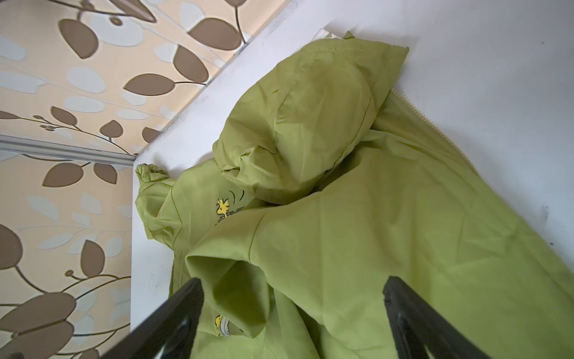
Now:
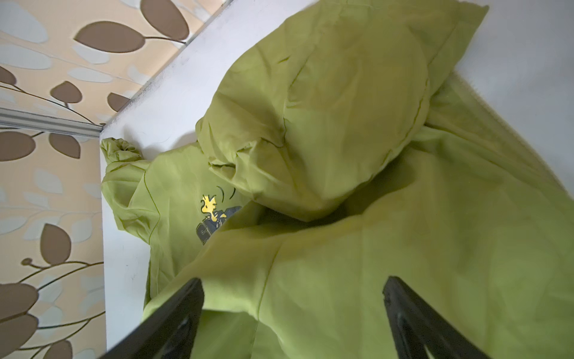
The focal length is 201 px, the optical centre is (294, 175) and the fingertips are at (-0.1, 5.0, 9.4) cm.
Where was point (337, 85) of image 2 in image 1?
[309, 106]
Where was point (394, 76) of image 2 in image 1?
[347, 98]
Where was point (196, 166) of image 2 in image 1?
[213, 177]
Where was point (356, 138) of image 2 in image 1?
[320, 139]
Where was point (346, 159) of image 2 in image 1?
[314, 153]
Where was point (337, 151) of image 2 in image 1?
[309, 149]
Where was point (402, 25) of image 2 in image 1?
[352, 63]
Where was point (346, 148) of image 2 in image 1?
[314, 146]
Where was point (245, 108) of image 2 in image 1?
[249, 127]
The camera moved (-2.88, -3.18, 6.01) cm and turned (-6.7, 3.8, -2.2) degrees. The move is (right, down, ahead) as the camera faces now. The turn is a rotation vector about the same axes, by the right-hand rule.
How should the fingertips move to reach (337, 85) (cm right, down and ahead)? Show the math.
In image 1: (309, 106)
Lens distortion: small
Without the rotation = (309, 106) rotated by (6.7, -3.8, 2.2) degrees = (299, 79)
Shift in x = 299 - 337 = -38 px
Pixels from centre = 299 - 294 = 5 px
Depth = (focal length * move right - pixels from centre * move ahead) / shift = (201 * (-2.88) - 5 * 6.01) / (-38) = (-578.88 - 30.05) / (-38) = -608.93 / (-38) = 16.0 cm
Right of the camera ~ 3.4 cm
Down from the camera ~ -6.7 cm
Offset = (right, down, depth) - fingertips = (3.4, -6.7, 16.0) - (-0.1, 5.0, 9.4) = (3.5, -11.7, 6.6) cm
Would the fingertips close on that exact spot? no
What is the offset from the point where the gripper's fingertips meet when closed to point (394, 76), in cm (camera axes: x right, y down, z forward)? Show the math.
In image 1: (347, 98)
Lens distortion: small
Without the rotation = (347, 98) rotated by (6.7, -3.8, 2.2) degrees = (339, 73)
Shift in x = 339 - 394 = -55 px
Pixels from centre = 339 - 294 = 45 px
Depth = (focal length * move right - pixels from centre * move ahead) / shift = (201 * (-2.88) - 45 * 6.01) / (-55) = (-578.88 - 270.45) / (-55) = -849.33 / (-55) = 15.4 cm
Right of the camera ~ 7.7 cm
Down from the camera ~ -7.0 cm
Offset = (right, down, depth) - fingertips = (7.7, -7.0, 15.4) - (-0.1, 5.0, 9.4) = (7.8, -12.0, 6.0) cm
Would the fingertips close on that exact spot? no
